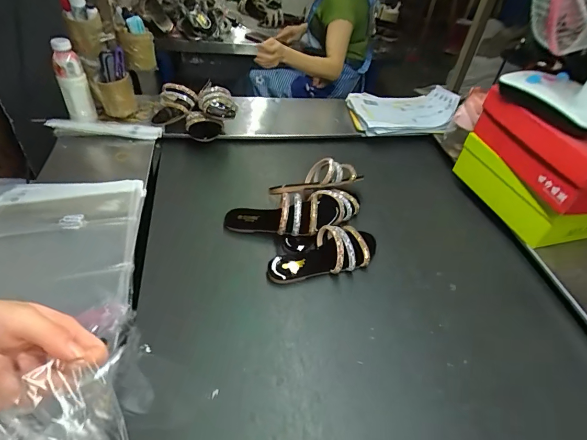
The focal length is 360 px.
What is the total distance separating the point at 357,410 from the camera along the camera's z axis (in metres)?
0.55

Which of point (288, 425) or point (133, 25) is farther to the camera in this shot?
point (133, 25)

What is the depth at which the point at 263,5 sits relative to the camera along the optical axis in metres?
2.29

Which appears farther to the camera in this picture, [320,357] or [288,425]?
[320,357]

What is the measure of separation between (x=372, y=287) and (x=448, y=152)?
1.720 ft

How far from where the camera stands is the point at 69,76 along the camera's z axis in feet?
3.00

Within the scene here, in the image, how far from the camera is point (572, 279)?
75.0cm

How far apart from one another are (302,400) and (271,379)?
56 millimetres

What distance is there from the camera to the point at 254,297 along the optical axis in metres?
0.68

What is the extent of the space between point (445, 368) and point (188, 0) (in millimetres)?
1742

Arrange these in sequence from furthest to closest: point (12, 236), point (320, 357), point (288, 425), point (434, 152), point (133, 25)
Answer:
point (434, 152)
point (133, 25)
point (12, 236)
point (320, 357)
point (288, 425)

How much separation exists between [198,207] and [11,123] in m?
1.27

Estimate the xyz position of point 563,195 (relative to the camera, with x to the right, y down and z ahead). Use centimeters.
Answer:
(51.0, -4.7, 68.6)

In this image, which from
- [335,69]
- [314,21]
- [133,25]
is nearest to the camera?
[133,25]

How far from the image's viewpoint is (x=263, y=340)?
1.997ft

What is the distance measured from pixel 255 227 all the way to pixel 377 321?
0.32m

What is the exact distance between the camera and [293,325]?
636 mm

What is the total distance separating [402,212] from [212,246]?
1.501 ft

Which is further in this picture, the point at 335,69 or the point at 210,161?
the point at 335,69

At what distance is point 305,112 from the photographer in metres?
1.23

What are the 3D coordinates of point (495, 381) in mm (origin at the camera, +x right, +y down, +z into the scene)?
(333, 266, 598)

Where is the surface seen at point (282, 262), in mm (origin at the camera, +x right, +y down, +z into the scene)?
(-23, 86, 729)

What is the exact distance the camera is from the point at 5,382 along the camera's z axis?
27.0cm
